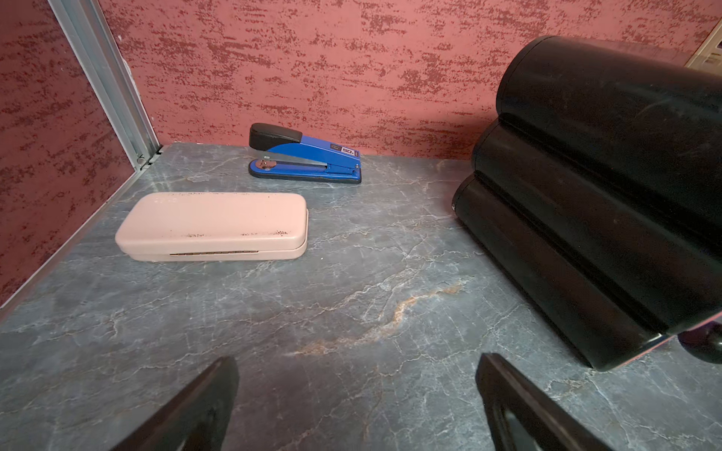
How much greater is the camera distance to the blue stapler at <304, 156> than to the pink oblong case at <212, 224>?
0.100 m

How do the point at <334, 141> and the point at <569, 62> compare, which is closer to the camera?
The point at <569, 62>

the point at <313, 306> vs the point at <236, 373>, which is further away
The point at <313, 306>

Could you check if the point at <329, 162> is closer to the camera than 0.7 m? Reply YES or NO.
YES

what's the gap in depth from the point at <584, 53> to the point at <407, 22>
0.153 m

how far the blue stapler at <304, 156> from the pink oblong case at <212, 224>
0.147 m

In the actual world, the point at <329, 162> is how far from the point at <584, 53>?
0.263 m

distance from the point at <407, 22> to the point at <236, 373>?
0.409 m

